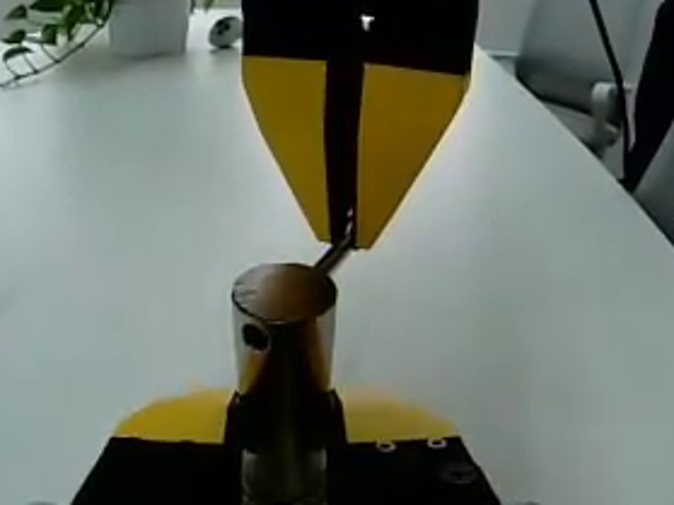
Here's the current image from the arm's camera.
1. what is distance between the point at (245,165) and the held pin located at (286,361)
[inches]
9.8 in
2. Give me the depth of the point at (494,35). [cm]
209.0 cm
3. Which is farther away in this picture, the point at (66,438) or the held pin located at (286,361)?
the point at (66,438)
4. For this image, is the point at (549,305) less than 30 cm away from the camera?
yes
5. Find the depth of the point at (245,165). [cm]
32.3 cm
